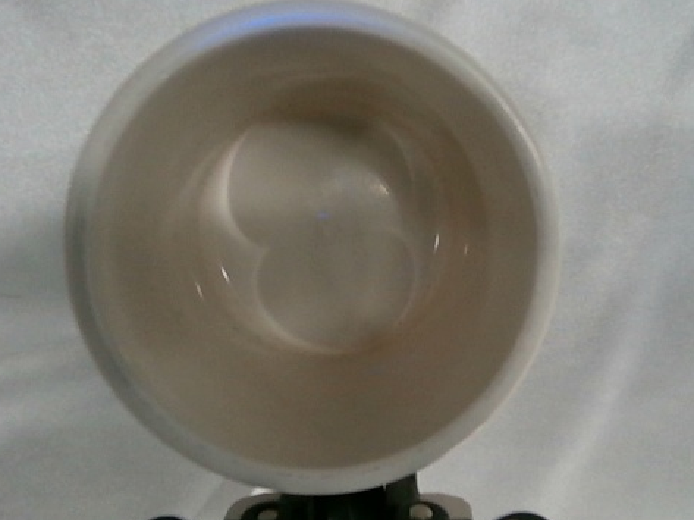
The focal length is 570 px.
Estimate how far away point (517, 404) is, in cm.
21.1
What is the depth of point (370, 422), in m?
0.153
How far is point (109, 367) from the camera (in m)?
0.134
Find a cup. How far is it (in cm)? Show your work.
Pixel: (311, 221)
Edge pixels: (137, 71), (484, 419)
Size in the image = √((484 − 137)² + (419 − 71)²) = 491 px
Physical size ≈ 16.8 cm
Depth = focal length × physical size ÷ size in the image = 570 × 16.8 ÷ 491 = 19.5 cm
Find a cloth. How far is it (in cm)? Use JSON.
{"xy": [674, 47], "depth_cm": 18.8}
